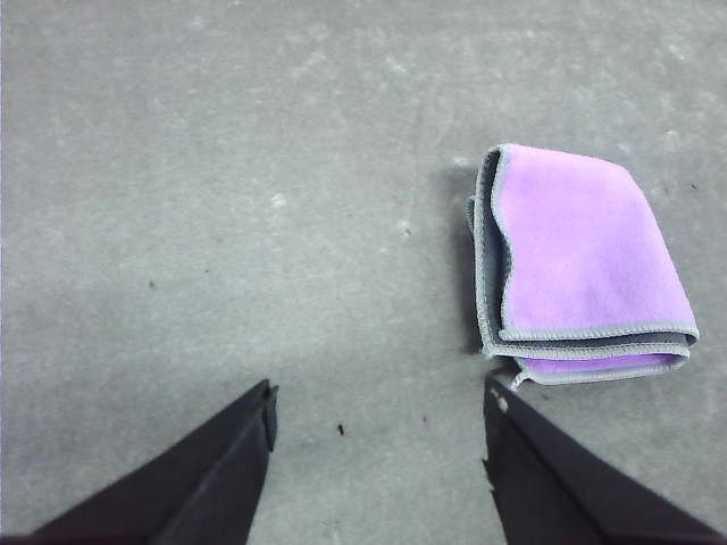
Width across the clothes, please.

11.4 cm

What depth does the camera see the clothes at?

30.7 cm

